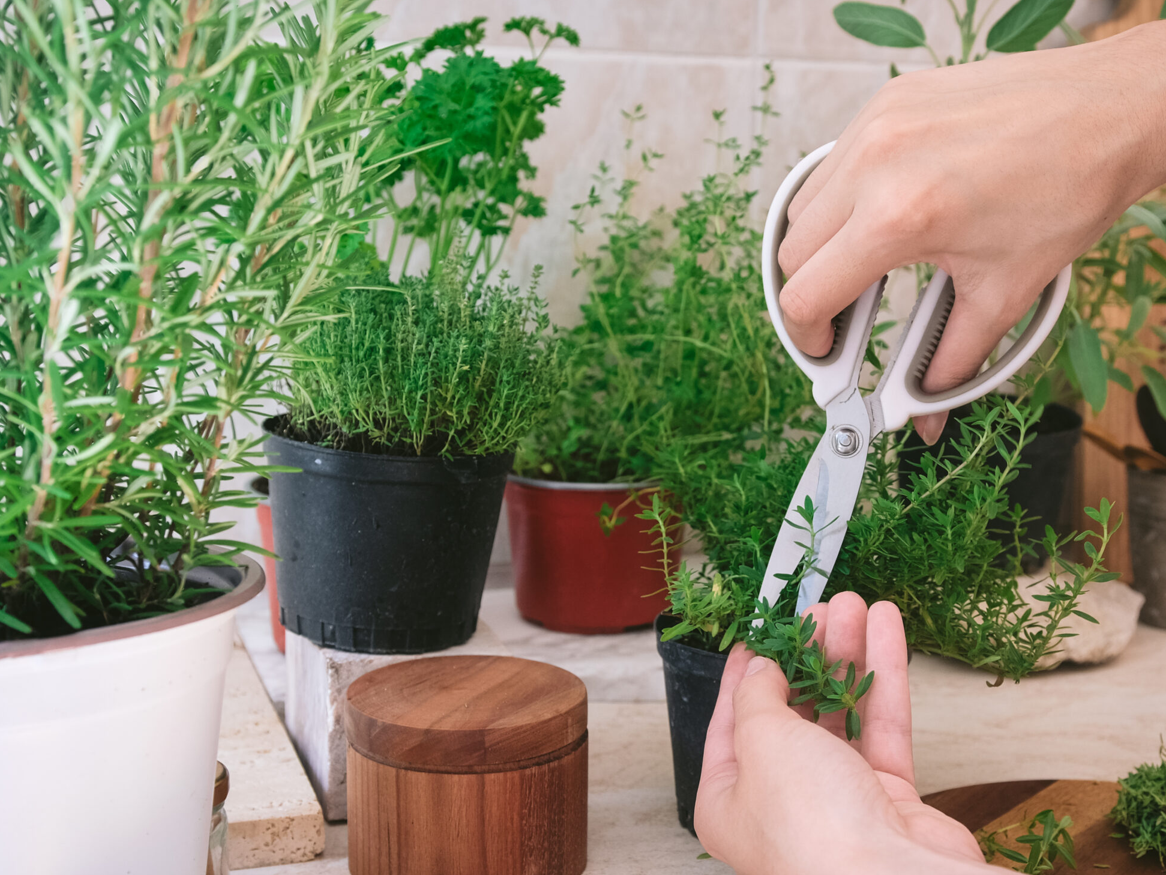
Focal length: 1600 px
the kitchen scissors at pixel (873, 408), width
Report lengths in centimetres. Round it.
9

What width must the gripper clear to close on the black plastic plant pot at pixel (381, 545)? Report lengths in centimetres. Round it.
11

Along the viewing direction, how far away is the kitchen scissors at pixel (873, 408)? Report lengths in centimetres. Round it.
64

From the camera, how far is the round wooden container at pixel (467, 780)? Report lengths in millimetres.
656

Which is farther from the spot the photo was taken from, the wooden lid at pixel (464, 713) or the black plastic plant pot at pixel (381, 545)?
black plastic plant pot

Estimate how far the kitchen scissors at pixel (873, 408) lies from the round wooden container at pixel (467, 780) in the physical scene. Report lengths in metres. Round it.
0.22

